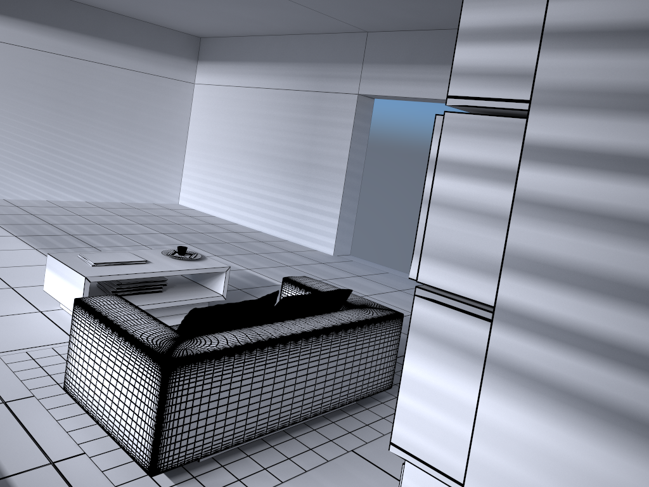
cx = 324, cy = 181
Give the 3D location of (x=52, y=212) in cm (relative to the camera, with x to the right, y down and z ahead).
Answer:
(-376, 43, 774)

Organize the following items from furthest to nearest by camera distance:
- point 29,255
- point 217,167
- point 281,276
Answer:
point 217,167 > point 281,276 > point 29,255

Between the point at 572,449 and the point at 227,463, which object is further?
the point at 227,463

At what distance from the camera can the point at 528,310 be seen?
3.14 feet

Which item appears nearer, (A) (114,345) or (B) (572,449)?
(B) (572,449)

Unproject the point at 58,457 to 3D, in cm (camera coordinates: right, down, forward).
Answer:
(-114, 118, 239)

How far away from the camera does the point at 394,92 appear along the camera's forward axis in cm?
711

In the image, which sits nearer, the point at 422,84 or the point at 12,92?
the point at 422,84

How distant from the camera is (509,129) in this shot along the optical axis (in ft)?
3.91

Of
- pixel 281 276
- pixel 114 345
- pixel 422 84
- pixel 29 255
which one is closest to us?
pixel 114 345

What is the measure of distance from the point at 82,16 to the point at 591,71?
8996 mm

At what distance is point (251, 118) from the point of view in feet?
29.5

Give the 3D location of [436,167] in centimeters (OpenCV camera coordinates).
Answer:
(26, -3, 131)

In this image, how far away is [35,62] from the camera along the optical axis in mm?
8166

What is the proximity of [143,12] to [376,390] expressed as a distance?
7164mm

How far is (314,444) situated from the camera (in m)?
2.79

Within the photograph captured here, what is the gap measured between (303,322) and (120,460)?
1050 millimetres

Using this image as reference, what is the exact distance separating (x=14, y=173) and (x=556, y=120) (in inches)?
346

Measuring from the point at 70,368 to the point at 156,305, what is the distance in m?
1.34

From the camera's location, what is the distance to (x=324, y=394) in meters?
2.95

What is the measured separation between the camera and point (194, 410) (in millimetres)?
2334

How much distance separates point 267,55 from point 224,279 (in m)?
5.10

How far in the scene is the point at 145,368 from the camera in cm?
230
